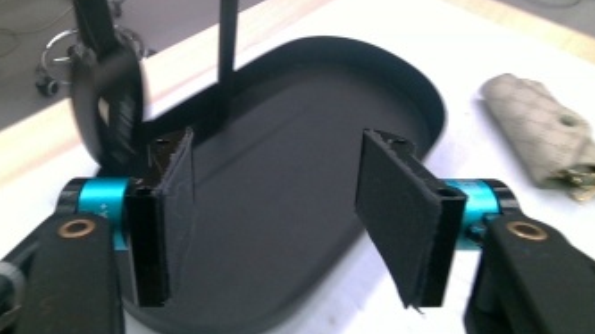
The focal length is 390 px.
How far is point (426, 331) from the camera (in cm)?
21.9
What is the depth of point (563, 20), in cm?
175.3
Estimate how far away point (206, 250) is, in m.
0.243
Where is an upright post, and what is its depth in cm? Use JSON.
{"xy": [227, 24], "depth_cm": 24.7}
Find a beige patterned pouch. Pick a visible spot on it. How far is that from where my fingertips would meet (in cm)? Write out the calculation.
Where the fingertips would meet: pixel (276, 182), depth ≈ 11.4 cm
Beige patterned pouch: pixel (544, 133), depth ≈ 29.7 cm
Forward = object depth - fingertip depth = 29.7 - 11.4 = 18.3 cm
Right of the fingertips ≈ 22.3 cm
Down from the fingertips ≈ -2.6 cm
Distance = sqrt(forward^2 + right^2 + down^2) = sqrt(18.3^2 + 22.3^2 + (-2.6)^2) = 29.0 cm
